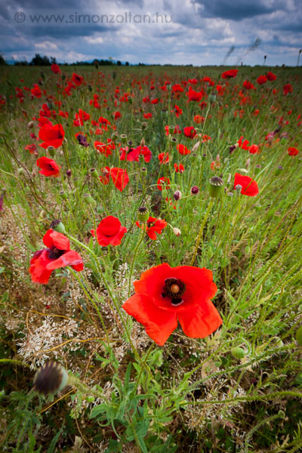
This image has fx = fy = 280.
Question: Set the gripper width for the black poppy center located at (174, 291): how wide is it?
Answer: around 18 mm

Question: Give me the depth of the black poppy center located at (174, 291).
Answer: around 200 mm

